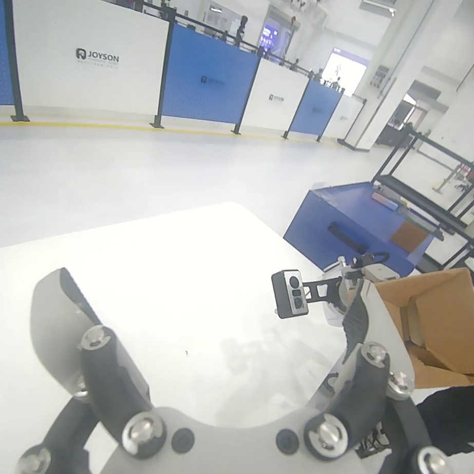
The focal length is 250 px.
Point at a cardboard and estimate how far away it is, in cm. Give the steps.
Location: (434, 313)
Endpoints: (421, 274), (447, 386)
Size in the image = √((447 − 421)² + (386 − 274)²) = 115 px
Real size ≈ 8.9 cm
Depth = focal length × real size / size in the image = 250 × 8.9 / 115 = 19.3 cm
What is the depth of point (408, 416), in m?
0.077
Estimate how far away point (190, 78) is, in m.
2.966
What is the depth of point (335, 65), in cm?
533.5
